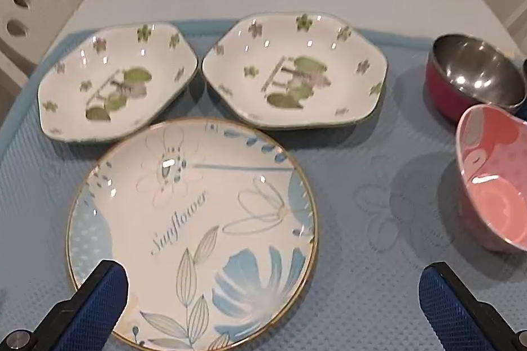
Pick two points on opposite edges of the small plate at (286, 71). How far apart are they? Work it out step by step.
Actual size ≈ 19.1 cm
Edge pixels: (203, 71), (386, 71)
Apparent size = 386 - 203 = 183 px
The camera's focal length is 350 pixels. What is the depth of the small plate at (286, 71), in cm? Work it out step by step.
Distance = focal length × actual size / apparent size = 350 × 19.1 / 183 = 36.5 cm
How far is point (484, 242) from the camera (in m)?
0.251
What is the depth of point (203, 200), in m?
0.288
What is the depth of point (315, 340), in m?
0.233
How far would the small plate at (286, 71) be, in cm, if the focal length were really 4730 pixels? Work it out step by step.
Distance = focal length × actual size / apparent size = 4730 × 19.1 / 183 = 493.7 cm
